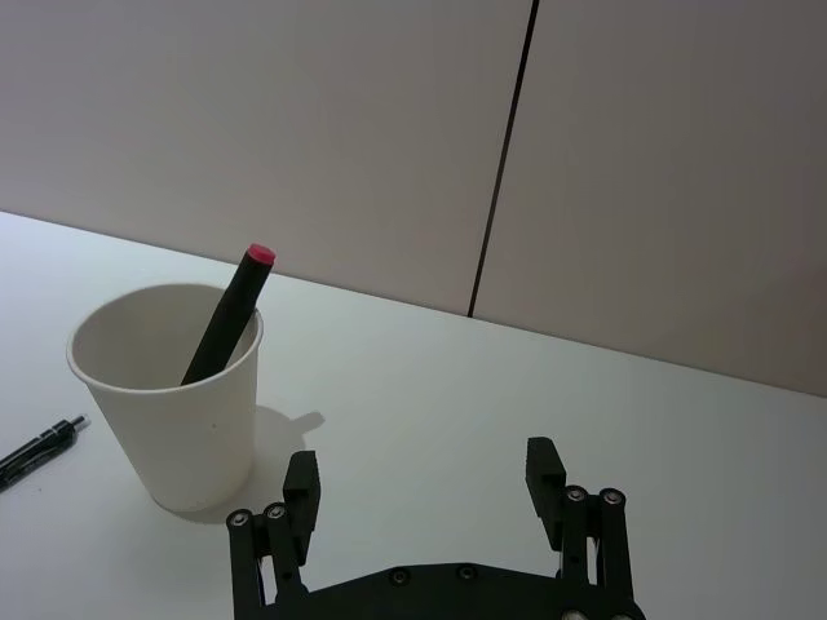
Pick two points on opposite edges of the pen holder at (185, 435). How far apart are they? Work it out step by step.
Physical size ~ 12.9 cm
Edge pixels: (134, 292), (247, 473)
Size in pixels = sqrt((247 - 134)**2 + (473 - 292)**2) = 213 px
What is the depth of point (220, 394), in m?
0.261
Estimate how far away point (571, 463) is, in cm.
37.1
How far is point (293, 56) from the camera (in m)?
0.391
